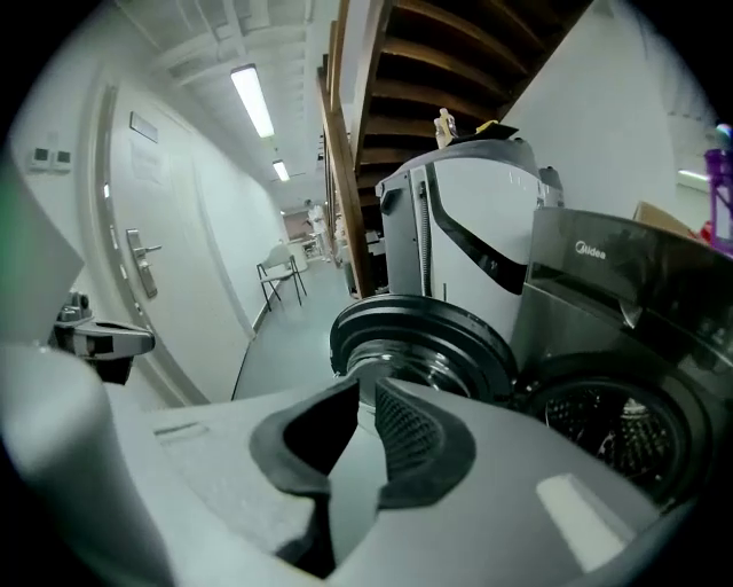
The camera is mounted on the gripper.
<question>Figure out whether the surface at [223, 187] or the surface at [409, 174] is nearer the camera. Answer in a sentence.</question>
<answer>The surface at [409, 174] is in front.</answer>
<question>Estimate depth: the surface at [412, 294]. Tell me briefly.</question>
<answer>0.79m or so.</answer>
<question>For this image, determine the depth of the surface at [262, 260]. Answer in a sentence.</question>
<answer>I'd say 2.41m.</answer>
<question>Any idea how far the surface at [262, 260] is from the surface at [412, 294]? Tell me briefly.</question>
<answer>2.50m</answer>
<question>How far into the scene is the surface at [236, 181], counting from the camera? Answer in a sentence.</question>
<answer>That's 1.79m.</answer>
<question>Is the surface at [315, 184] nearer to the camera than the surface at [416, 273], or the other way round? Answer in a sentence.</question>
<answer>The surface at [416, 273] sits closer.</answer>
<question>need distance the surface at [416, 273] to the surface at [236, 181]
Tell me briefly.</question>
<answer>Close to 2.71m.</answer>
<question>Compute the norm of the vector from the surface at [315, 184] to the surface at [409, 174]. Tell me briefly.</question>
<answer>Best guess: 4.16m.</answer>
